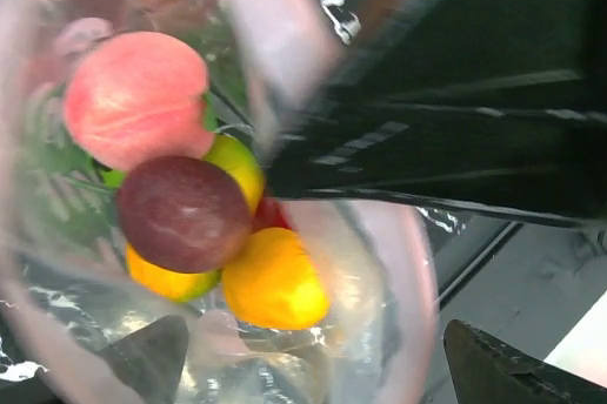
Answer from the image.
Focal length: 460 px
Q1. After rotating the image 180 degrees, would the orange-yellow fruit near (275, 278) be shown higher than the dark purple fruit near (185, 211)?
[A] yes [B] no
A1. A

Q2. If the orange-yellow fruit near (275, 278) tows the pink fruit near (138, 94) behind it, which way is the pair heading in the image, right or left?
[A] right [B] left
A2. A

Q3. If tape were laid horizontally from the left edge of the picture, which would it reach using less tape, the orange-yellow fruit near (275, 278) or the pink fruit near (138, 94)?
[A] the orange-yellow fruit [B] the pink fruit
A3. B

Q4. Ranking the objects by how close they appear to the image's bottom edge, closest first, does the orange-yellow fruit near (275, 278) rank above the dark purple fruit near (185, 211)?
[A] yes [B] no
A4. A

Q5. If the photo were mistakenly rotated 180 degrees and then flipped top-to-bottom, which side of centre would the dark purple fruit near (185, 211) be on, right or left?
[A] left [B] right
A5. B

